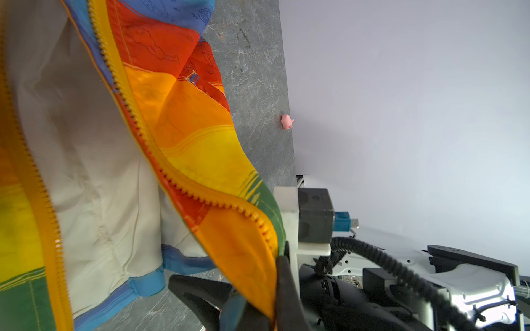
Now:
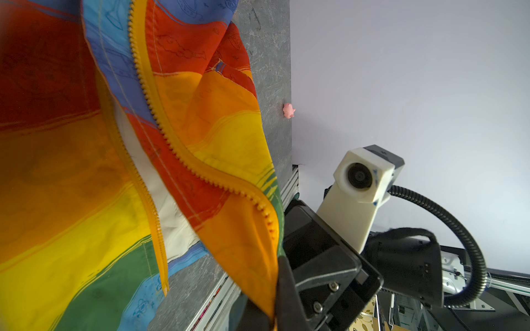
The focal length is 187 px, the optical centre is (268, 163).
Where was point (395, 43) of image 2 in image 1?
[389, 46]
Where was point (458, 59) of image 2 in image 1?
[458, 53]
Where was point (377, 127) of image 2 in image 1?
[380, 130]
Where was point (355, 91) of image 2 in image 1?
[353, 96]
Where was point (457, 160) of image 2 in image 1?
[471, 158]
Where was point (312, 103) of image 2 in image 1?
[312, 112]
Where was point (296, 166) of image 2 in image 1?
[301, 177]
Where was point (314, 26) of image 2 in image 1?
[307, 38]
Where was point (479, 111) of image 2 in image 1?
[488, 105]
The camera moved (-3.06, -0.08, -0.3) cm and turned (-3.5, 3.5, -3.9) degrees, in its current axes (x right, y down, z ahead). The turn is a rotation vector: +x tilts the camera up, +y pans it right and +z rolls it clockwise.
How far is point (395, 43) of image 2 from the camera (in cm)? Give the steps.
Same point in image 1: (389, 46)
Lens distortion: small, but non-square pixels can throw off triangulation
Depth by eye ≈ 51.9 cm
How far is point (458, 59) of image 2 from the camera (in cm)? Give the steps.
Same point in image 1: (458, 53)
Lens distortion: small, but non-square pixels can throw off triangulation
Depth by eye ≈ 48.2 cm
